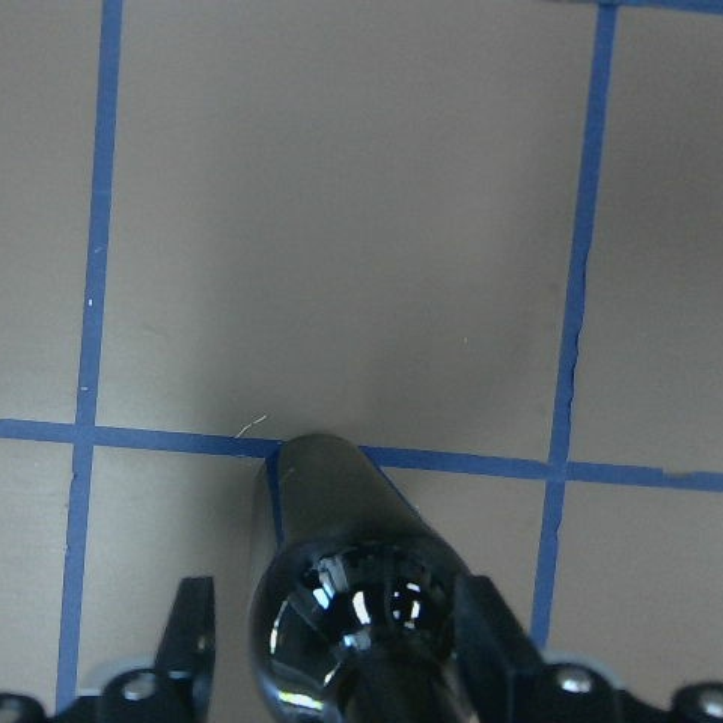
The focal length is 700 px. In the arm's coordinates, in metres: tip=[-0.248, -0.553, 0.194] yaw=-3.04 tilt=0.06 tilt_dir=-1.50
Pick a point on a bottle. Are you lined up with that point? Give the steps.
Bottle: at (351, 618)
Spot straight below the gripper: (326, 576)
Error right in the picture ≈ 0.005 m
Error up in the picture ≈ -0.008 m
Picture right, in the arm's axes = (cos(yaw), sin(yaw)) = (cos(-3.04), sin(-3.04)) = (-0.995, -0.101)
Picture up, in the arm's axes = (-sin(yaw), cos(yaw)) = (0.101, -0.995)
Move = error right × picture right + error up × picture up = 0.005 × (-0.995, -0.101) + (-0.008) × (0.101, -0.995) = (-0.006, 0.007) m
Target = tip + move = (-0.248, -0.553) + (-0.006, 0.007) = (-0.254, -0.546) m
Length of the move = √((-0.006)² + 0.007²) = 0.009 m
Lined up (within 0.02 m)? 0.009 < 0.02, so yes
